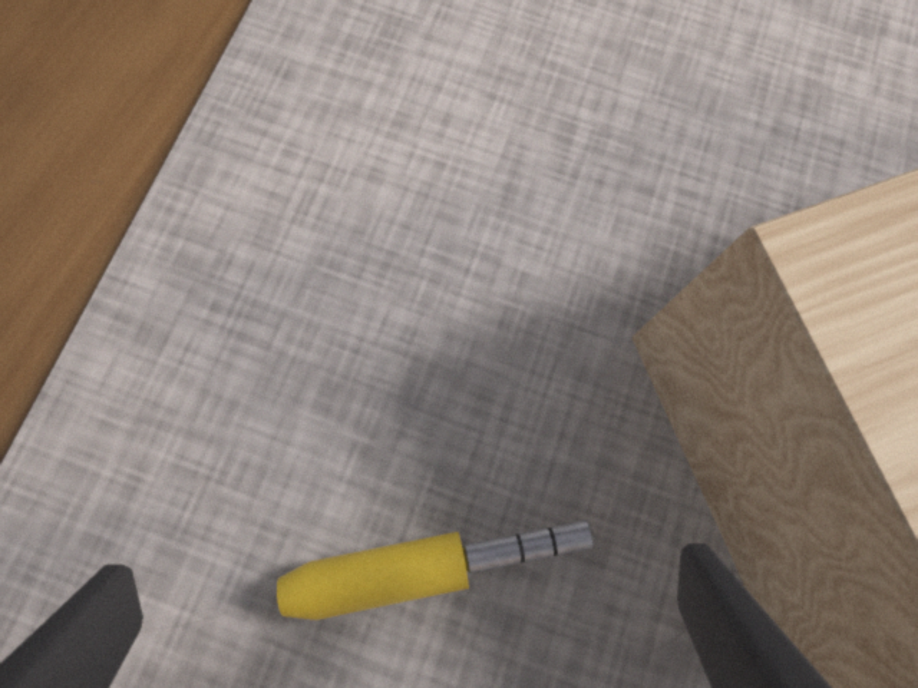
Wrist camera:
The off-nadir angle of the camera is 15°.
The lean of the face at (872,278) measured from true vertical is 90°.
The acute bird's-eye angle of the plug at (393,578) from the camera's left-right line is 11°.
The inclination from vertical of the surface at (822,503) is 0°.
